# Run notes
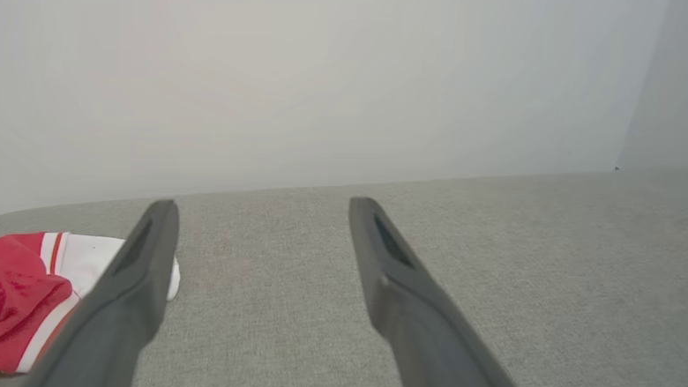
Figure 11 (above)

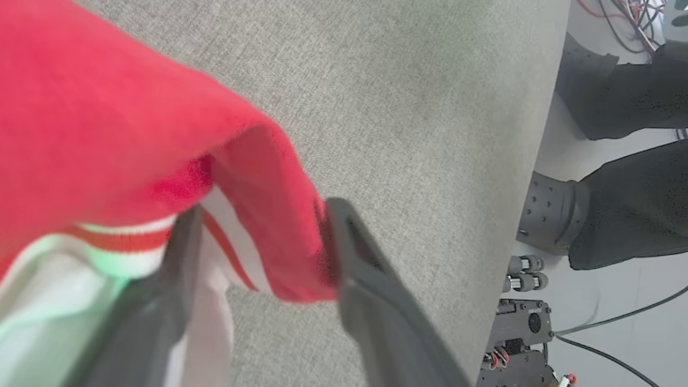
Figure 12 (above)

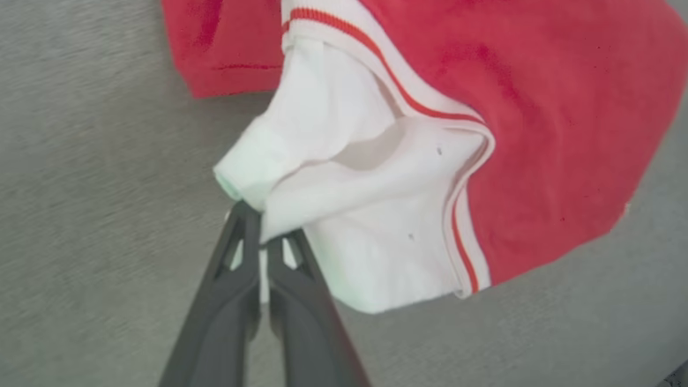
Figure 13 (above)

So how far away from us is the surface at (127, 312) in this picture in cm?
18.4 cm
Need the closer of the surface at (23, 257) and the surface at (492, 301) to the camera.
The surface at (23, 257)
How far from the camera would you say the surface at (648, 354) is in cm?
31.6 cm
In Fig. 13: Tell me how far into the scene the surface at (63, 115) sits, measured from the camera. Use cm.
18.1 cm
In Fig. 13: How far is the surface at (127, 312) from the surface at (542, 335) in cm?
23.2 cm
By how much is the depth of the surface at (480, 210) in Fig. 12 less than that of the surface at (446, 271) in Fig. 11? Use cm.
11.5 cm
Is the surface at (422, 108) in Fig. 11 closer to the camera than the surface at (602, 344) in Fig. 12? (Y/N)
Y
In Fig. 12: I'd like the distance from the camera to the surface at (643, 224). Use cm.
72.2 cm
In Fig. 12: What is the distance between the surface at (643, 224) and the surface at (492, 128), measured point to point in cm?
58.5 cm
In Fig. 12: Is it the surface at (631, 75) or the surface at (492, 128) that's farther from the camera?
The surface at (631, 75)
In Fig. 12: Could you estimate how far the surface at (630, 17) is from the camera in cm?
127.3 cm
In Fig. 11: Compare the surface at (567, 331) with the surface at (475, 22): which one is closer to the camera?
The surface at (567, 331)
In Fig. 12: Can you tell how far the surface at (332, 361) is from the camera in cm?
17.2 cm
